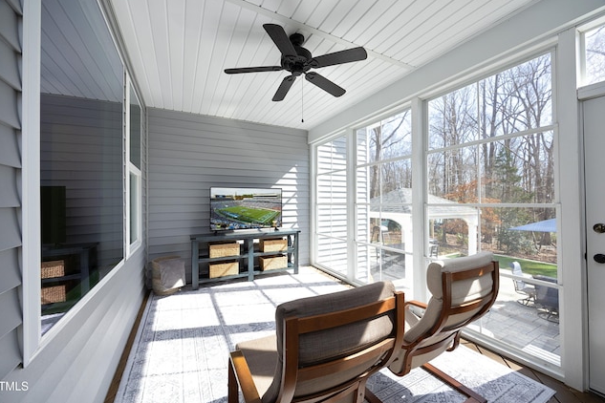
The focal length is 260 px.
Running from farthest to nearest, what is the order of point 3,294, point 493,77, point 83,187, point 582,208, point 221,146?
1. point 221,146
2. point 493,77
3. point 582,208
4. point 83,187
5. point 3,294

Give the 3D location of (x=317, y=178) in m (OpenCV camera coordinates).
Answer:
(0.31, -0.47, 5.15)

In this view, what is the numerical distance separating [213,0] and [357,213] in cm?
318

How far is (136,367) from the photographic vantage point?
6.74 ft

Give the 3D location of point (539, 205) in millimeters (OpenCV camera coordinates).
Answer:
(1864, 34, 2016)

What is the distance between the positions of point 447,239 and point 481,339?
37.7 inches

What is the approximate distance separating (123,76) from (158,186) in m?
2.00

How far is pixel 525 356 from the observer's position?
2.10m

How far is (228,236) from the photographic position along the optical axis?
13.3ft

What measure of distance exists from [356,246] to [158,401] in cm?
307

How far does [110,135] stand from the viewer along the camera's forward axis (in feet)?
5.99

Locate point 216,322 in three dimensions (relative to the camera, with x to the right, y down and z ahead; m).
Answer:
(-0.95, 1.34, 2.84)

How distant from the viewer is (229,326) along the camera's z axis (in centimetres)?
276

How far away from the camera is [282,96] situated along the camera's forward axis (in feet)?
8.85

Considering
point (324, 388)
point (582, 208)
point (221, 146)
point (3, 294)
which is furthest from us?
point (221, 146)

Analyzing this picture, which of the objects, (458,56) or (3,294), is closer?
(3,294)

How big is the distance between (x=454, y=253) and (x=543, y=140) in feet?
4.07

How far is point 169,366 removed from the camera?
207 centimetres

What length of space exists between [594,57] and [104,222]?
11.5 feet

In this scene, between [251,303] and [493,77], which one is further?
[251,303]

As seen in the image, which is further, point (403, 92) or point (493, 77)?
point (403, 92)

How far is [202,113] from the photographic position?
170 inches

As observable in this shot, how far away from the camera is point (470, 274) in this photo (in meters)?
1.46
